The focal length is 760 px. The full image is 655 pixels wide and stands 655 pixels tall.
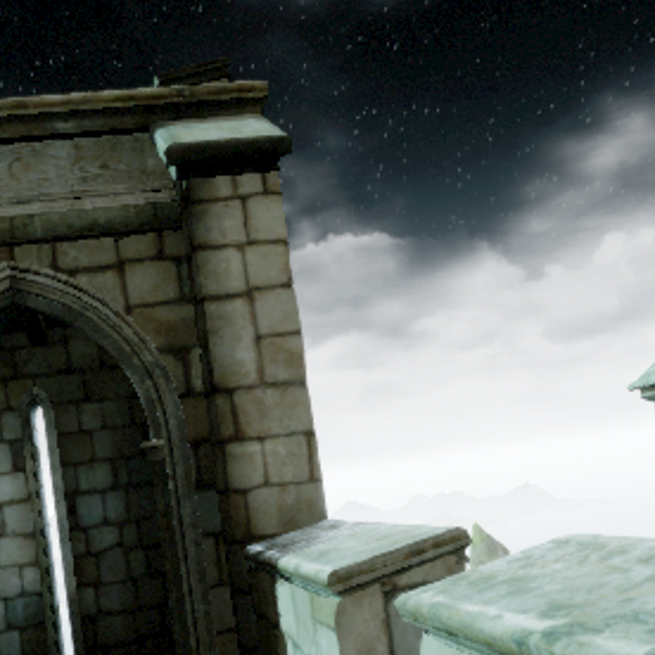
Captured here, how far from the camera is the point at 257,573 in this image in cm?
480

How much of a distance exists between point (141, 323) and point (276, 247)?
115cm

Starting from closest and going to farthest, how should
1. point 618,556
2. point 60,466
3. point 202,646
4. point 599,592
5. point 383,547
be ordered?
point 599,592 < point 618,556 < point 383,547 < point 202,646 < point 60,466

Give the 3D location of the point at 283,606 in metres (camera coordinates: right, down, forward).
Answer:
(-0.25, 1.60, 4.17)

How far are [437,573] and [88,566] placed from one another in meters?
5.94

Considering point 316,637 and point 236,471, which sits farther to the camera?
point 236,471

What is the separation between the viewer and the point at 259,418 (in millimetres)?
5411

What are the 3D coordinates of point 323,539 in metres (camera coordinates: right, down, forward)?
(-0.03, 1.25, 4.37)

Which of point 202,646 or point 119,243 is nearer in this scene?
point 202,646

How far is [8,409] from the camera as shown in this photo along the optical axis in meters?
8.30

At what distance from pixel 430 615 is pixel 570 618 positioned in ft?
1.76

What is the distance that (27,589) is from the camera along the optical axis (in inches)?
310

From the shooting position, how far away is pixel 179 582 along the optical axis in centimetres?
535

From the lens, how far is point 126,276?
5.75m

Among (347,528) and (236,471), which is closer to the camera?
(347,528)

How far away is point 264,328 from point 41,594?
4703 millimetres

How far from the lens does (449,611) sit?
2143 mm

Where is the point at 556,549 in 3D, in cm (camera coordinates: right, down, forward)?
(71, 72, 252)

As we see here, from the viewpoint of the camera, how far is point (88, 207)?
18.9ft

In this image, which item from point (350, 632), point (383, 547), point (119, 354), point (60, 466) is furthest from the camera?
point (60, 466)

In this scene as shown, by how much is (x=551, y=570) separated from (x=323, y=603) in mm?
1426

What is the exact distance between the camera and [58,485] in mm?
8219

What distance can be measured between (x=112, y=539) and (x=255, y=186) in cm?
465
